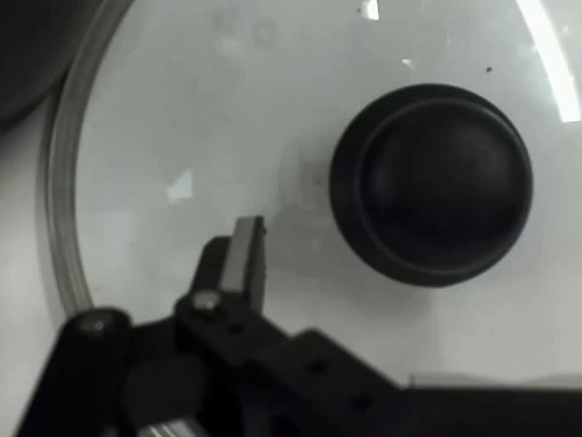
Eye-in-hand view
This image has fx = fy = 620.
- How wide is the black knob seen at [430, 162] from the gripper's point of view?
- 5 centimeters
